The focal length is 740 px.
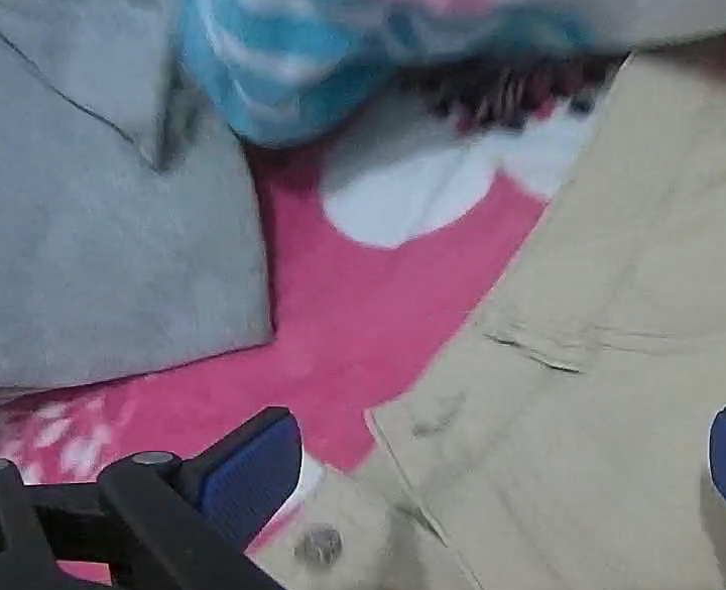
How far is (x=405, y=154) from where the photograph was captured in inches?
13.22

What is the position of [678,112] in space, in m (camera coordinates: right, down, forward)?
(0.117, -0.069, 0.260)

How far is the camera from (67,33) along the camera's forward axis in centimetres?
38.5

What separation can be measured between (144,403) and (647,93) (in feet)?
0.850

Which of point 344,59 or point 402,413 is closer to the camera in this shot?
point 402,413

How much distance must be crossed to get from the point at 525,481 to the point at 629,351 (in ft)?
0.167

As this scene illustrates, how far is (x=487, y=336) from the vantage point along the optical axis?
0.246 meters

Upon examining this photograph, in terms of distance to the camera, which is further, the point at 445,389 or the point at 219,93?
the point at 219,93

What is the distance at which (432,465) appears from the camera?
9.02 inches

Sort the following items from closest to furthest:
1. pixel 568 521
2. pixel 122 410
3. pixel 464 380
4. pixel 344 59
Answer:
1. pixel 568 521
2. pixel 464 380
3. pixel 344 59
4. pixel 122 410

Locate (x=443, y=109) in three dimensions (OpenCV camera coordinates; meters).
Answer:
(0.036, -0.085, 0.337)

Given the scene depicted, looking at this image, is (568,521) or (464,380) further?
(464,380)

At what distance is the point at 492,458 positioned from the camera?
220 millimetres

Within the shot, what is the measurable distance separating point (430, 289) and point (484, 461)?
0.088m

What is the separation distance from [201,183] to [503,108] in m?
0.145

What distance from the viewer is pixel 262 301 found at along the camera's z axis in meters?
0.326

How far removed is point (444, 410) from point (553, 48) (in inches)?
6.63

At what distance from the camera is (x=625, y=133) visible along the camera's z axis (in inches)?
10.56

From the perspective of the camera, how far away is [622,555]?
7.17 inches

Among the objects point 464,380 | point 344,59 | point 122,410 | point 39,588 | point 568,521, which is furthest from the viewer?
point 122,410

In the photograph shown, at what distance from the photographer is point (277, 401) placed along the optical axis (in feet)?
0.991

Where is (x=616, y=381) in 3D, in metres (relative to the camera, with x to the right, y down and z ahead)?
(0.075, 0.027, 0.215)

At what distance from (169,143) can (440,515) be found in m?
0.232
